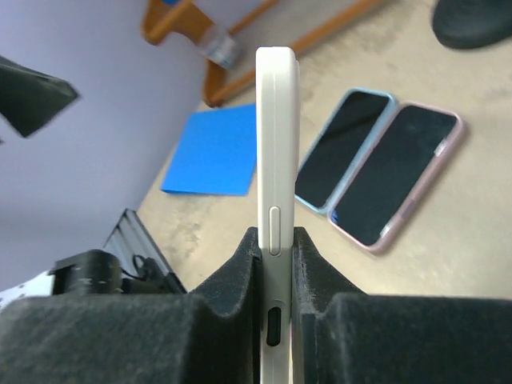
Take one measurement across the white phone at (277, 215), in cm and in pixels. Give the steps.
Actual span: about 1.1 cm
Edge pixels: (258, 215), (293, 215)
Span in pixels = 293 - 258 = 35 px
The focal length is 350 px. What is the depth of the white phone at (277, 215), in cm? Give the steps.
Distance from the camera = focal length * actual span / span in pixels = 350 * 1.1 / 35 = 11.0 cm
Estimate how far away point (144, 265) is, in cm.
58.9
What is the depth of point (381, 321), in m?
0.03
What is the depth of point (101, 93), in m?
0.62
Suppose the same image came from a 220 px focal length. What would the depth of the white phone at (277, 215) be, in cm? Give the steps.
Distance from the camera = focal length * actual span / span in pixels = 220 * 1.1 / 35 = 6.9 cm
